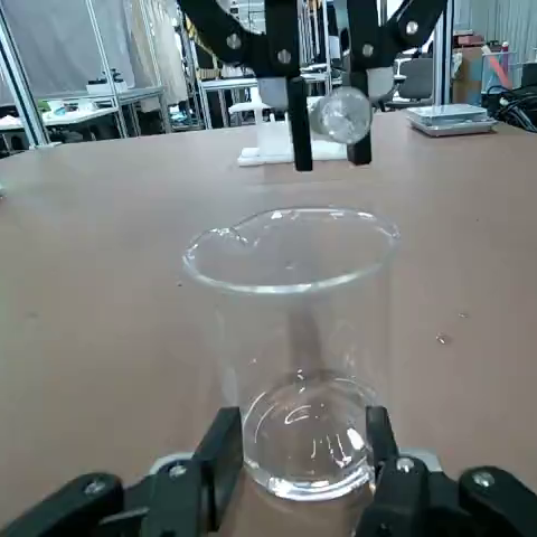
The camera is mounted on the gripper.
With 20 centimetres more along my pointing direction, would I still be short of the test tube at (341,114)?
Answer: No
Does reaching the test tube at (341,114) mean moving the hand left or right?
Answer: Right
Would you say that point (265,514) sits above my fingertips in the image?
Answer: No
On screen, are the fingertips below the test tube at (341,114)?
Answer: Yes
